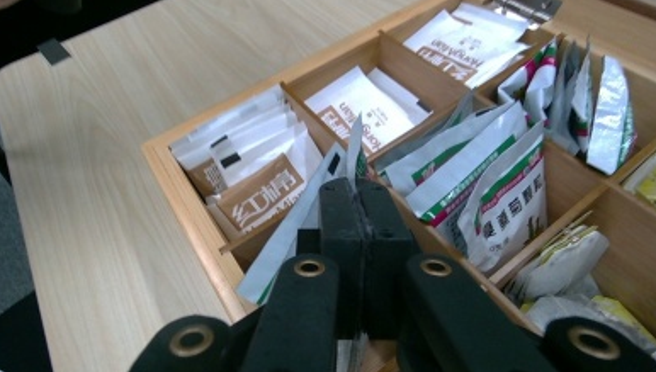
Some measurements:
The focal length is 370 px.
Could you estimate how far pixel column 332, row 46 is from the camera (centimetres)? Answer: 21.3 centimetres
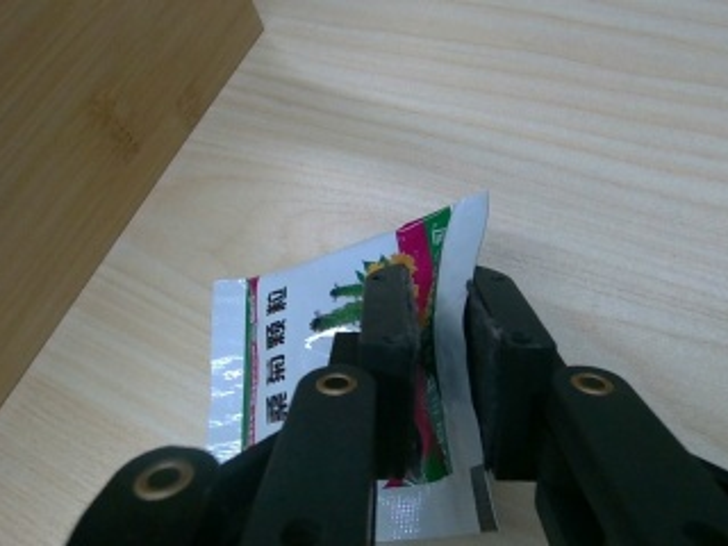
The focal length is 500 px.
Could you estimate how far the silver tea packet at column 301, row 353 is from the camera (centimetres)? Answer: 10.4 centimetres
